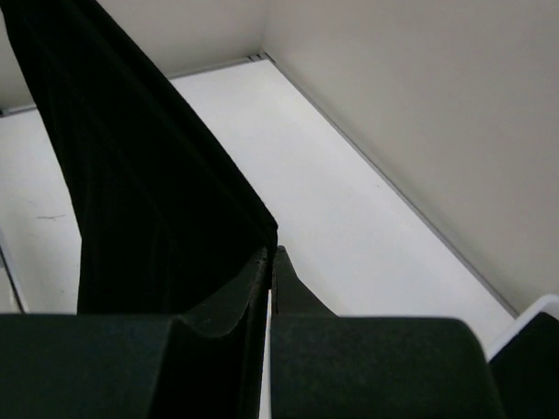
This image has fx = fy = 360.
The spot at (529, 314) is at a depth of 57.8 cm.
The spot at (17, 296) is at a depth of 52.5 cm.
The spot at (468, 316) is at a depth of 66.7 cm.
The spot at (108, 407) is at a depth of 3.0 cm.
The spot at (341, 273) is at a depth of 65.9 cm.
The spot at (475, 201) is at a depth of 68.6 cm.
